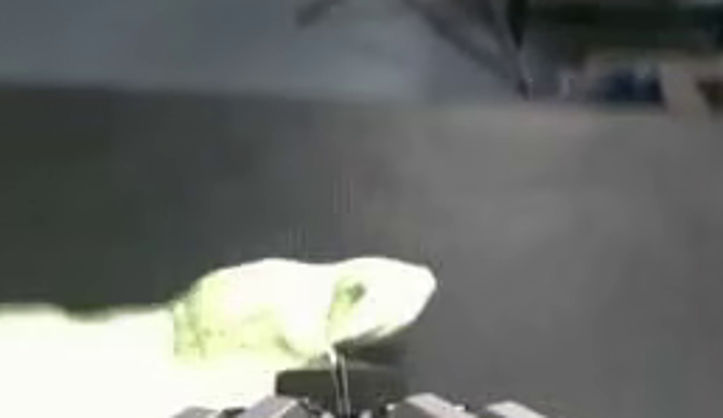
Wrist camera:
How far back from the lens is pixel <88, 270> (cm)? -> about 27.7 cm
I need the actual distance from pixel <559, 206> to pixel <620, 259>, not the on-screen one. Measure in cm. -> about 3.0 cm
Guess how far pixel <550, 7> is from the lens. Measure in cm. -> about 222.3 cm
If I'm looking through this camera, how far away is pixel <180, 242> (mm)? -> about 288 mm
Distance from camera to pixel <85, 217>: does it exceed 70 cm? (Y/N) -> N
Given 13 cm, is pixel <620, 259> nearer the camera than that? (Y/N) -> N
